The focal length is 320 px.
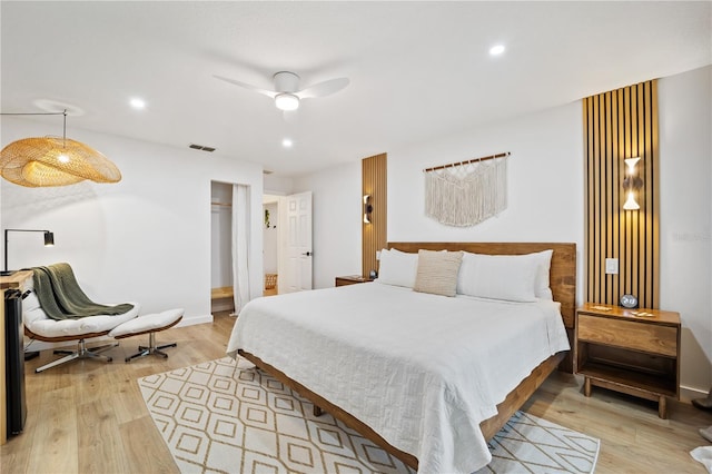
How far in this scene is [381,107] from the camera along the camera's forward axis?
319 centimetres

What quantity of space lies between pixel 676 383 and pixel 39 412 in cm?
445

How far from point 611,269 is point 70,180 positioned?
540 centimetres

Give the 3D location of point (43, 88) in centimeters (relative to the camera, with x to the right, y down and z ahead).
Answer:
(-271, -129, 276)

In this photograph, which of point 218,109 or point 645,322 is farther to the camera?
point 218,109

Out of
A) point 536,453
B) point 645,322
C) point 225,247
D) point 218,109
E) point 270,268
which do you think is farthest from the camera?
point 270,268

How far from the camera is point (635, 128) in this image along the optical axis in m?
2.71

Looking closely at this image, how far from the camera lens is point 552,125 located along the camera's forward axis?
3184 millimetres

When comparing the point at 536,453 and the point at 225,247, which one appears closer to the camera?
the point at 536,453

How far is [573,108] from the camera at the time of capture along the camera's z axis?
3.05m

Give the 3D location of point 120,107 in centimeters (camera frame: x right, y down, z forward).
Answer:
(-235, -130, 318)

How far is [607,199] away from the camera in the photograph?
284cm

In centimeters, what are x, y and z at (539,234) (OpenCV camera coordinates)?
(188, -3, 326)

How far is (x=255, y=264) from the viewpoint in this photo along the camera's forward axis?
542 cm

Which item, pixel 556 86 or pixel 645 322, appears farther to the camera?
pixel 556 86

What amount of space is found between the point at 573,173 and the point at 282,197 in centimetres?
551

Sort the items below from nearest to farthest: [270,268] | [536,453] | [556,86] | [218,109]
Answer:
1. [536,453]
2. [556,86]
3. [218,109]
4. [270,268]

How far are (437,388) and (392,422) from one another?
351mm

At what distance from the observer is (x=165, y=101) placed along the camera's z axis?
3047 mm

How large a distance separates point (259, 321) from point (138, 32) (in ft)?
7.20

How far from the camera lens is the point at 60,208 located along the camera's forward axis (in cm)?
370

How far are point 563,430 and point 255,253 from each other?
183 inches

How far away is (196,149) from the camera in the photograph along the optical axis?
466cm
